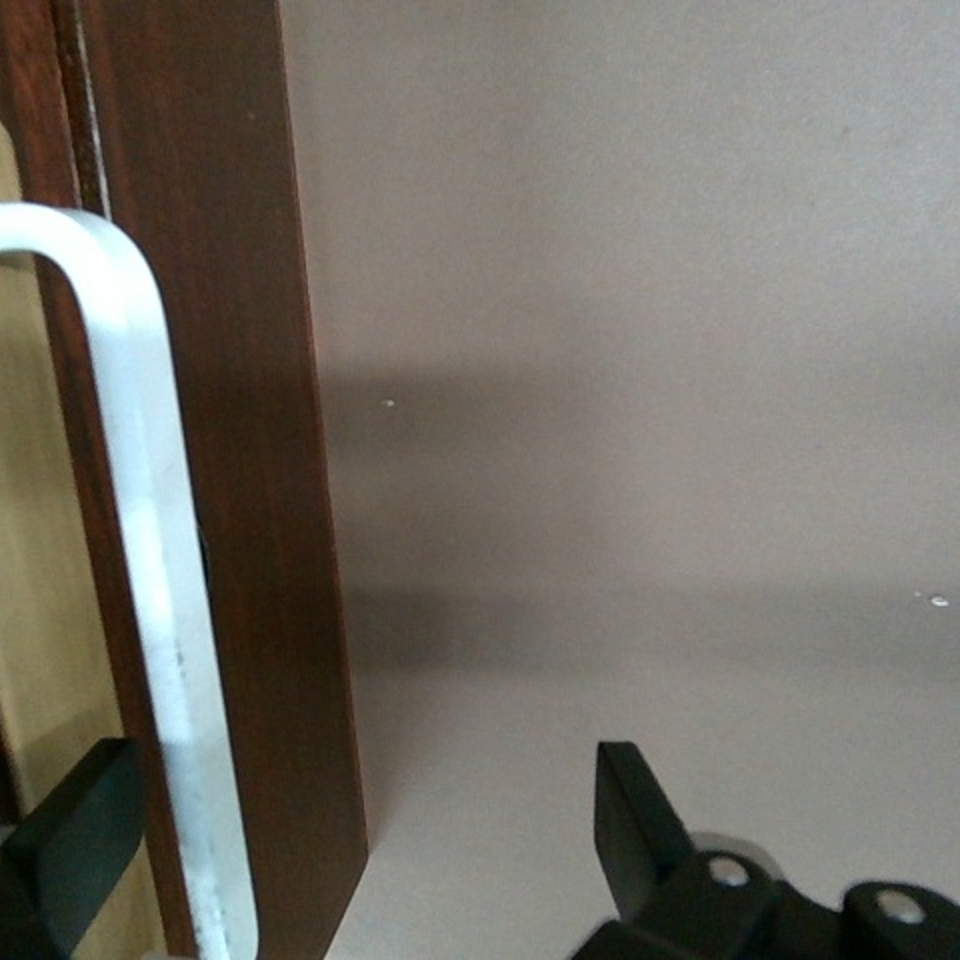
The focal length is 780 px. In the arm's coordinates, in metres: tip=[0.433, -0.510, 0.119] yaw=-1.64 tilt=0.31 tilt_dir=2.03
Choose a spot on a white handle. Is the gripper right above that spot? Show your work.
White handle: pixel (105, 269)
Going straight down, the gripper lands at: (482, 573)
Offset right in the image ≈ -0.030 m
Offset up in the image ≈ 0.105 m
Image right, in the arm's axes = (cos(yaw), sin(yaw)) = (cos(-1.64), sin(-1.64)) = (-0.069, -0.998)
Image up, in the arm's axes = (-sin(yaw), cos(yaw)) = (0.998, -0.069)
Move = offset right × image right + offset up × image up = -0.030 × (-0.069, -0.998) + 0.105 × (0.998, -0.069) = (0.107, 0.023) m
Target = tip + move = (0.433, -0.510) + (0.107, 0.023) = (0.540, -0.487) m
Distance to move = √(0.107² + 0.023²) = 0.109 m
Lined up (within 0.02 m)? 0.109 ≥ 0.02, so no
